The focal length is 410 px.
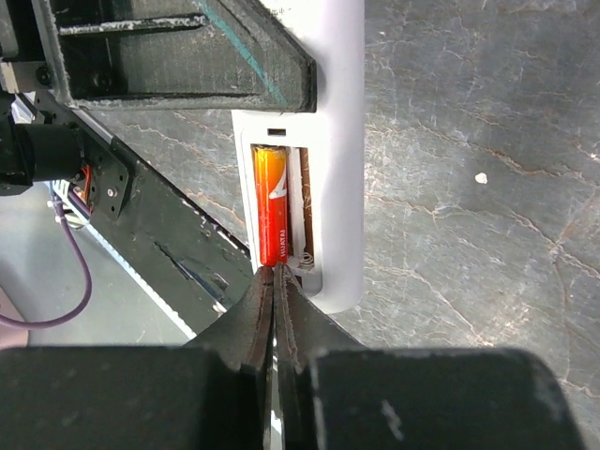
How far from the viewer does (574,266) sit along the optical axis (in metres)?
0.234

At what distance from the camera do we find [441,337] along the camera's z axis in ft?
0.925

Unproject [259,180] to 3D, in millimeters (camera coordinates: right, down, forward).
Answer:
(-13, -15, 132)

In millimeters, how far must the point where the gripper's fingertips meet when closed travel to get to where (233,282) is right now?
230

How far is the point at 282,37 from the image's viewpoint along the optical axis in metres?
0.104

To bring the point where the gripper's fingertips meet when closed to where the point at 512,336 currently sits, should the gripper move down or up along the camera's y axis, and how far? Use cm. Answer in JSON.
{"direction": "down", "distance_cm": 5.2}

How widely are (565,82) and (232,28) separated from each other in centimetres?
19.7

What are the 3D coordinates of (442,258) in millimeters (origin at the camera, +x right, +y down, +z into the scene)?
(93, 22, 272)

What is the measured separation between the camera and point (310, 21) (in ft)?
0.348

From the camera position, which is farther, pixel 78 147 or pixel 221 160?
pixel 78 147

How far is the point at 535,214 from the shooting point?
240 millimetres

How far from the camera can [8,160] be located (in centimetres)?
35.7

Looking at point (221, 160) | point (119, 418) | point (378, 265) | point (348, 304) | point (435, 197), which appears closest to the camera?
point (119, 418)

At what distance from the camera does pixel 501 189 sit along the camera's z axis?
246 mm

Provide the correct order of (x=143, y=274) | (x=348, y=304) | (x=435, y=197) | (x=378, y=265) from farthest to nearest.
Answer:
1. (x=143, y=274)
2. (x=378, y=265)
3. (x=435, y=197)
4. (x=348, y=304)

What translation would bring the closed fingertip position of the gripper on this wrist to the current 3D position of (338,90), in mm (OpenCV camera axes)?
(20, -55, -35)

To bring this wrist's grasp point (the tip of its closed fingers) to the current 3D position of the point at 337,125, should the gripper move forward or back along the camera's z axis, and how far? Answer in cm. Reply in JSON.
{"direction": "back", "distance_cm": 3.1}

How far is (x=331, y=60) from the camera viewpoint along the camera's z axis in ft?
0.362

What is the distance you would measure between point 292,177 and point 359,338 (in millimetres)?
215

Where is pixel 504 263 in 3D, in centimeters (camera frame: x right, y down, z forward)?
(12.5, 2.4, 25.3)

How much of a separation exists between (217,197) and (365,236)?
0.473 feet

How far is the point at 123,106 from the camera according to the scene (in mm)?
123

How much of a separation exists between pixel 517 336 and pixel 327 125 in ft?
0.694

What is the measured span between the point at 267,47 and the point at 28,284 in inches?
25.77

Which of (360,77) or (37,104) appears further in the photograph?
(37,104)

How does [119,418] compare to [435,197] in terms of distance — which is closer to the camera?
[119,418]

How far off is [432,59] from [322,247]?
0.176m
